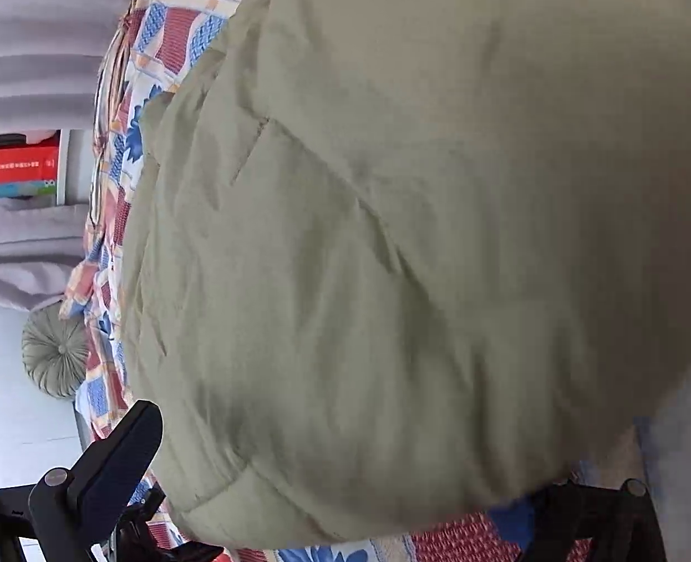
Is it more than 150 cm from the camera to the round tufted cushion at (56, 349)? True or false?
Answer:
false
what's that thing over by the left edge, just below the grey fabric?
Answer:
a round pleated cushion
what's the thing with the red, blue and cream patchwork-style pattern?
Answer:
it's a patterned cloth cover spread out underneath the other stuff.
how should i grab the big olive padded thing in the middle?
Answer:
pinch a fold or an edge of the fabric and lift slowly, since it's soft and floppy.
Let me know the depth of point (44, 429).
Answer:
Measured from the camera, point (44, 429) is 77.1 cm away.
What's the range from the camera to point (73, 336)?
Answer:
Point (73, 336) is at a depth of 90.4 cm.
How far does the camera sit from point (95, 416)?
Answer:
The range from the camera to point (95, 416) is 67.6 cm.
